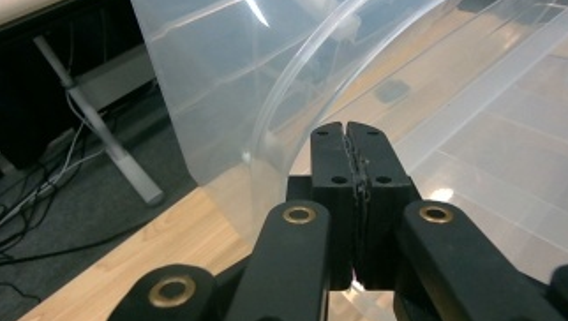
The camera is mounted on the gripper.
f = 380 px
- the spot at 16,221 distance from lens (millimetres): 1563
- d(the spot at 410,235, the spot at 306,228) (millimetres): 20
- more distant of the spot at 82,23 / the spot at 410,235: spot at 82,23
- lens-to-spot at 538,196 distance (millimetres): 319
- the spot at 538,196 → the spot at 16,221 length (millimetres): 1779
